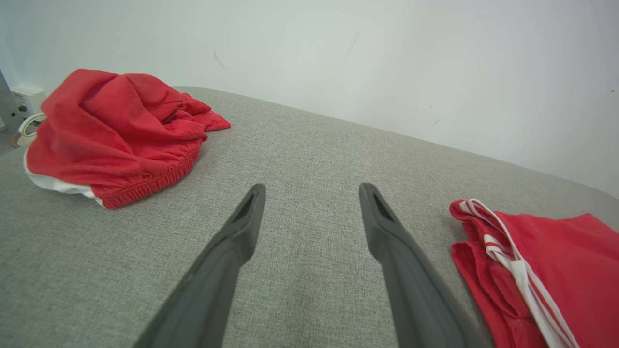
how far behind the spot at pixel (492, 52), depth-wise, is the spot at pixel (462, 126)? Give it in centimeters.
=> 8.6 centimetres
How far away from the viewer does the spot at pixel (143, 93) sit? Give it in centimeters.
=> 19.2 centimetres
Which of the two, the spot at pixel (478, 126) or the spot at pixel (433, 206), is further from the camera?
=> the spot at pixel (478, 126)
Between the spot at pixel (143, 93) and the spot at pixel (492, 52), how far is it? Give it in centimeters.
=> 63.4 centimetres
